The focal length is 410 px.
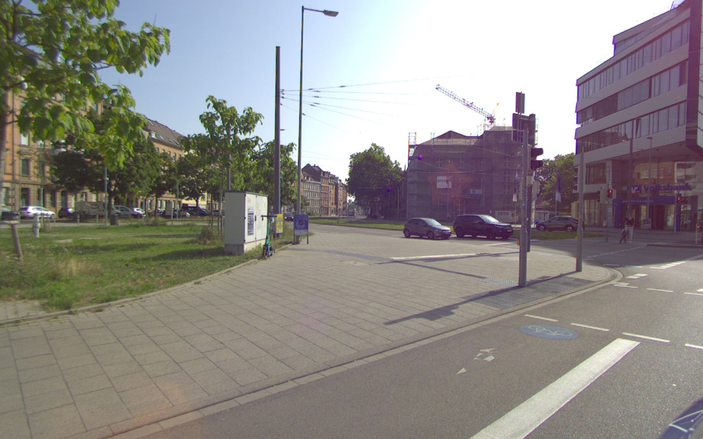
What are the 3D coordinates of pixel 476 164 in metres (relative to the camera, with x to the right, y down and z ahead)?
(21.05, -8.81, 69.34)

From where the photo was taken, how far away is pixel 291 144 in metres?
25.9

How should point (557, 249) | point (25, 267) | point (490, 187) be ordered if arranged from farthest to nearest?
point (490, 187) > point (557, 249) > point (25, 267)

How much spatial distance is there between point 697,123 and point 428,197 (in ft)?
125

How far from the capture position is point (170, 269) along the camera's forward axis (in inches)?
353

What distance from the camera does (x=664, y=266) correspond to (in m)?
13.6

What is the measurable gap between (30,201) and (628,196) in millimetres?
74454

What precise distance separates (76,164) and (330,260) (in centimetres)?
4046

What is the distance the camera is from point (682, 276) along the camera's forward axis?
37.0ft

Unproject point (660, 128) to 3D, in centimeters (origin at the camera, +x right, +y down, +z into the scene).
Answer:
(3131, -888, 4183)

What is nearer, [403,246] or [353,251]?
[353,251]

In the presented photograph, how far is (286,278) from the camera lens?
28.0 ft

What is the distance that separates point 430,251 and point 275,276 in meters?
8.77

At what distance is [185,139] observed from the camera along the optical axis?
15643 mm

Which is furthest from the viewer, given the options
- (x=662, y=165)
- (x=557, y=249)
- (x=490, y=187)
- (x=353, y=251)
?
(x=490, y=187)

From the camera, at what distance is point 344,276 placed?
911cm

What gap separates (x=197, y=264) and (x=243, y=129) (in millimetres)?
8292

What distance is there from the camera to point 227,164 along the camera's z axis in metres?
16.4

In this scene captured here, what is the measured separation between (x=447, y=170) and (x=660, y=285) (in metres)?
61.5

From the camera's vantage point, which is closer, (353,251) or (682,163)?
(353,251)

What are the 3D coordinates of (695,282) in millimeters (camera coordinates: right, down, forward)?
(8563, 1509, 10242)

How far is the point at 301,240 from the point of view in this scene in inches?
755

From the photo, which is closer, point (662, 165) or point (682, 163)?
point (662, 165)
